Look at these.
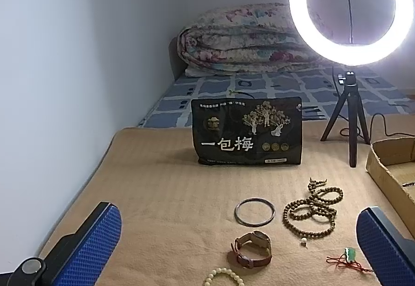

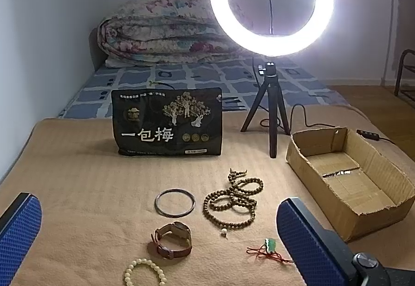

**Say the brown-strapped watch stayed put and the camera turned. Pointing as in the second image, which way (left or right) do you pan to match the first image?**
Left.

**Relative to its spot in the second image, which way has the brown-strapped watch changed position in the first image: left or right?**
Right.

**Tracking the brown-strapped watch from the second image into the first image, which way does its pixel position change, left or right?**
Right.

